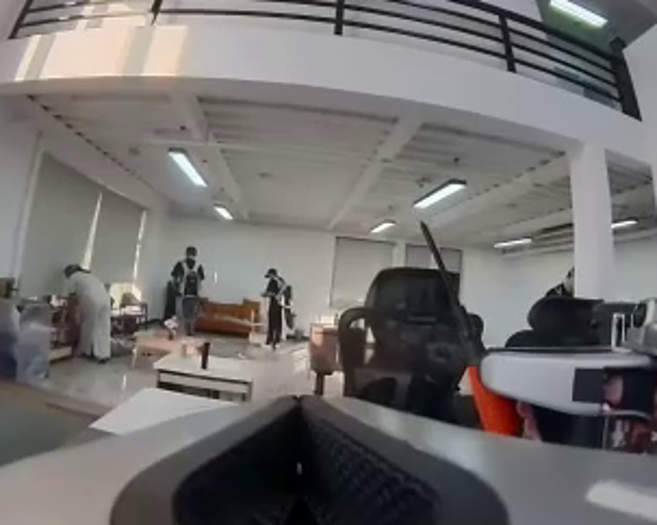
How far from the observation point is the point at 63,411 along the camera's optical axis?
2.176 meters

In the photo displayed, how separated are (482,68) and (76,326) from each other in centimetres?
563.1

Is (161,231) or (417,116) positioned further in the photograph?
(161,231)

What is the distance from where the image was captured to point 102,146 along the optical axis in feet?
12.317

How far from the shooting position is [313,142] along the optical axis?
347.9 cm

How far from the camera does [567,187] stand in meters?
4.048

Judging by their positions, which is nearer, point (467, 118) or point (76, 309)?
point (467, 118)

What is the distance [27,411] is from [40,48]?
297.4 cm

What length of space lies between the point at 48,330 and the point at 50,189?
1.780 m

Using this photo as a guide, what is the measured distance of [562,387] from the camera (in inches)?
6.25

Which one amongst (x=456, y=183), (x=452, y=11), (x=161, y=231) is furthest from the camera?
(x=161, y=231)

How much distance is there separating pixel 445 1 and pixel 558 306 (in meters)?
2.924

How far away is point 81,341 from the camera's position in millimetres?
3858

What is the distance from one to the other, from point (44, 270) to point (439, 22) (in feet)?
17.137

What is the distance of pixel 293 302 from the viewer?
6.390 m

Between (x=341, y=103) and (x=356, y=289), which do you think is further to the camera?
(x=356, y=289)

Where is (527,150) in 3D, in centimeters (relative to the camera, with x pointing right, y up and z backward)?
(222.5, 120.1, -322.9)

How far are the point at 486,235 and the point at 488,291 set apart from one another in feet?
3.906

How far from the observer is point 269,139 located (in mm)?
3485

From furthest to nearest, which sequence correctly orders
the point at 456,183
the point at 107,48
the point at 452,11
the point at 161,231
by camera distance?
the point at 161,231
the point at 456,183
the point at 452,11
the point at 107,48

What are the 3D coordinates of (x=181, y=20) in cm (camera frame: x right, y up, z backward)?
(-119.6, 200.0, -213.3)

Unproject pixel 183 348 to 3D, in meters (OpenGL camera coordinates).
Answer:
(-1.035, -0.630, -2.192)

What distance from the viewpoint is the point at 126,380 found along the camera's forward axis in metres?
3.386
